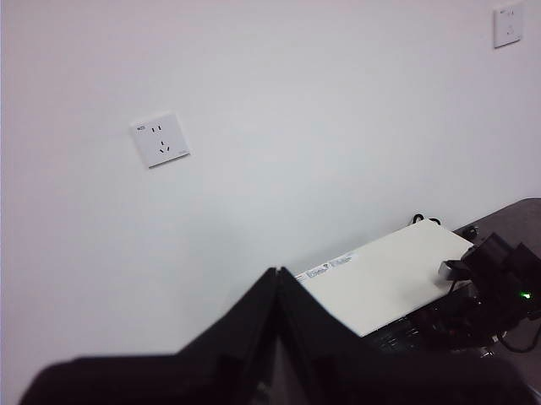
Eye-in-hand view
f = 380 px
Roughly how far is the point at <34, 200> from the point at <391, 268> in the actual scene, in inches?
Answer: 26 inches.
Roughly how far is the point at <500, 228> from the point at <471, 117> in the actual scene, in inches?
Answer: 13 inches.
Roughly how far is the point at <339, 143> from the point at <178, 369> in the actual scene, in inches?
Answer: 34 inches.
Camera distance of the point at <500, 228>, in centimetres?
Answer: 109 centimetres.
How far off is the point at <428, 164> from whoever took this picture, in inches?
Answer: 39 inches.
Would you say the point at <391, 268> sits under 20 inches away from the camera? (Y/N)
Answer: N.
